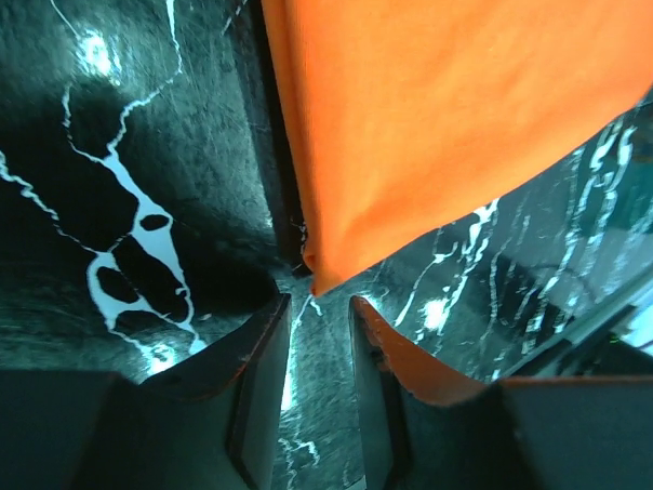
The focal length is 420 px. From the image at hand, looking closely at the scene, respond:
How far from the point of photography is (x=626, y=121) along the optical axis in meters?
0.28

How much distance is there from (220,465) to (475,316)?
0.749 ft

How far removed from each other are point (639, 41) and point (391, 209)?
172mm

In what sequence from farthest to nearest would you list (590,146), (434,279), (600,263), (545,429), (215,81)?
(600,263), (590,146), (434,279), (215,81), (545,429)

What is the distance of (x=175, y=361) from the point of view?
133mm

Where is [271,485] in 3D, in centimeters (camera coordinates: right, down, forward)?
(-2.6, 11.5, 19.8)

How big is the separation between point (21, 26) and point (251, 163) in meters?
0.06

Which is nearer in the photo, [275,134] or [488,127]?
[275,134]

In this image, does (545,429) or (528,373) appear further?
(528,373)

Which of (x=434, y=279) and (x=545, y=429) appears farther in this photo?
(x=434, y=279)

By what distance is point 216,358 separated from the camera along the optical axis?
0.287 feet

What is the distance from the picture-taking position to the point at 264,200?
0.423ft

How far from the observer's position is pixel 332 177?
12.9 cm

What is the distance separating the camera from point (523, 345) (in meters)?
0.35

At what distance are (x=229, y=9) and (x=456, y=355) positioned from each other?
0.778 feet

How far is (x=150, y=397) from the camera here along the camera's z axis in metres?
0.04

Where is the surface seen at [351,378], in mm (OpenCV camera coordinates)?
(12, 64, 202)

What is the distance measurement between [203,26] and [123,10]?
1.8cm

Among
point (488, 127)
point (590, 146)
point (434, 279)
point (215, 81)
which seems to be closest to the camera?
point (215, 81)

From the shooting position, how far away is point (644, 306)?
615 mm

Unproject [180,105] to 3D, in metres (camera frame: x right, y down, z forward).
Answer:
(-0.036, -0.034, 0.102)

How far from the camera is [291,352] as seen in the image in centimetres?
16.6

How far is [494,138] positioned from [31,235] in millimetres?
159
